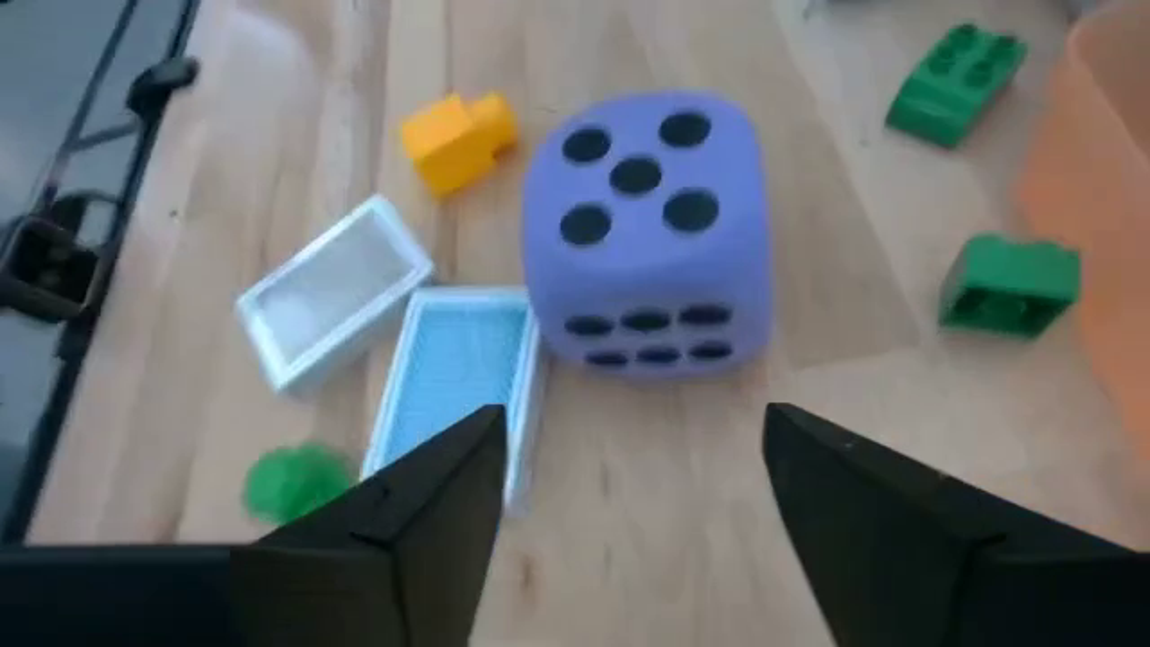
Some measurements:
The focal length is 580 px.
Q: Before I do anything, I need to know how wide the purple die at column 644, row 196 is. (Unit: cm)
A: 7.5 centimetres
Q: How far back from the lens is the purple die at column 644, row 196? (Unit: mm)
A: 179 millimetres
